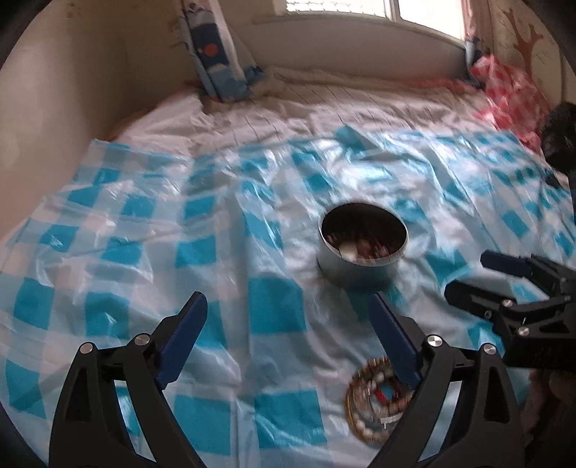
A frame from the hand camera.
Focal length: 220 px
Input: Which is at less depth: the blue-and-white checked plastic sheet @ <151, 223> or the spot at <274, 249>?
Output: the spot at <274, 249>
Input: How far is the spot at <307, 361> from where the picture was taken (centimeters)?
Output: roughly 17.3 cm
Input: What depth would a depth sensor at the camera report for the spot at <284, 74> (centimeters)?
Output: roughly 79.8 cm
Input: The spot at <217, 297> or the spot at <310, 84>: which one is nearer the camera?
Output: the spot at <217, 297>
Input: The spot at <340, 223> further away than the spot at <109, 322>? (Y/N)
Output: Y
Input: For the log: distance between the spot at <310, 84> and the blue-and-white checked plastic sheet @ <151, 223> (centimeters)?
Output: roughly 86.7 cm
